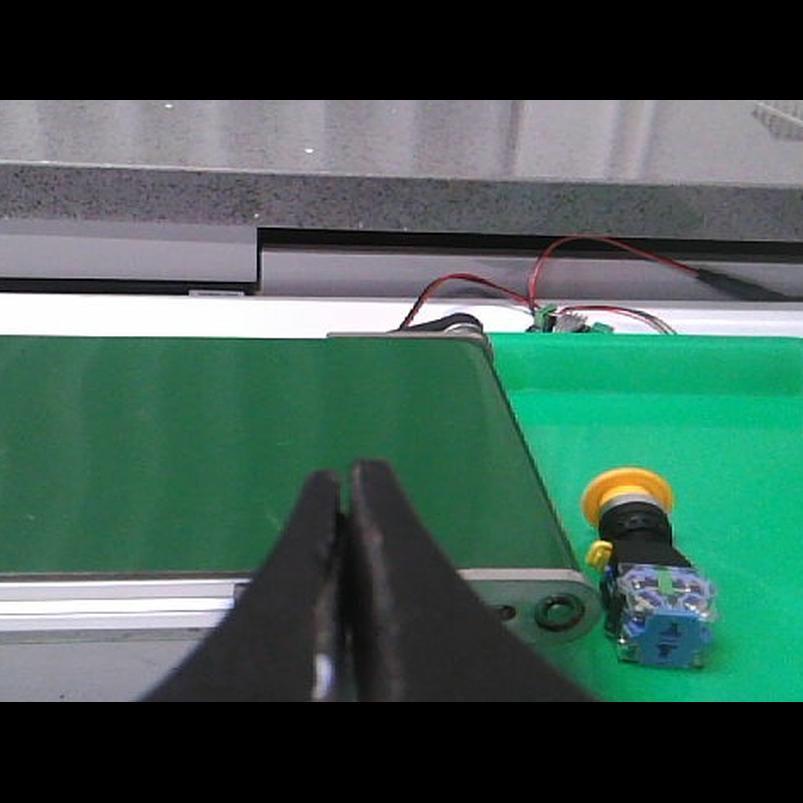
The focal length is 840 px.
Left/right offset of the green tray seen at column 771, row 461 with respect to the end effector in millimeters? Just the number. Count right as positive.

+215

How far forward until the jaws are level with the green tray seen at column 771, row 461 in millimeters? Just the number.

280

